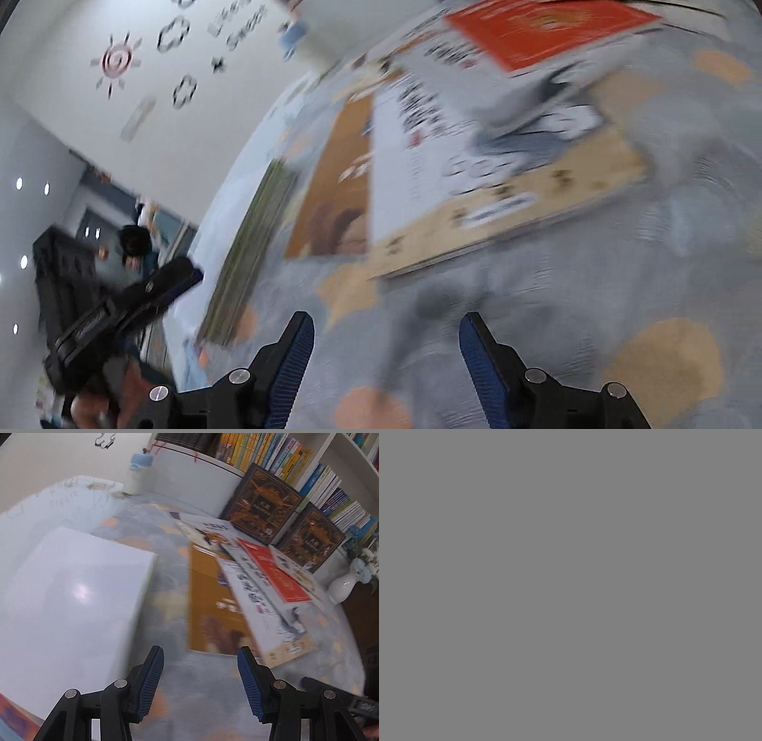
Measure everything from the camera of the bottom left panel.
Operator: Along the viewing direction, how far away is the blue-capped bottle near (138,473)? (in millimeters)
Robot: About 417 mm.
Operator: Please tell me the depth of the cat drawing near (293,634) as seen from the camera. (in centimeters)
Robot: 27.9 cm from the camera.
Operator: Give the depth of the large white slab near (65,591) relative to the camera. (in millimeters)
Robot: Estimated at 150 mm.
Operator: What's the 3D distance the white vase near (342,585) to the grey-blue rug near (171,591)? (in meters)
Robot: Somewhere around 0.671 m.
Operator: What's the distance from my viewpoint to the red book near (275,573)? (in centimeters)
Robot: The depth is 41.1 cm.
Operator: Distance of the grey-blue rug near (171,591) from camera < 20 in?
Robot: Yes
